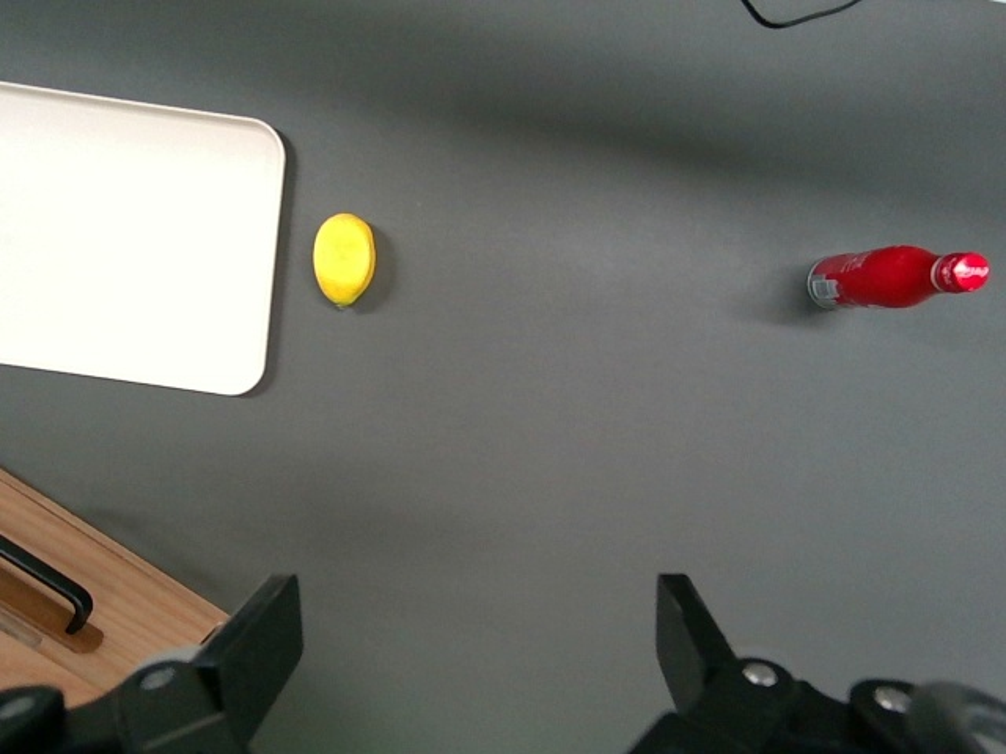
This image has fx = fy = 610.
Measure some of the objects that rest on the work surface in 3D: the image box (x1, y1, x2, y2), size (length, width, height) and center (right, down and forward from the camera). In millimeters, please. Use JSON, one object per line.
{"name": "red bottle", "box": [808, 245, 989, 309], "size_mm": [47, 41, 194], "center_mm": [320, -85, 516]}

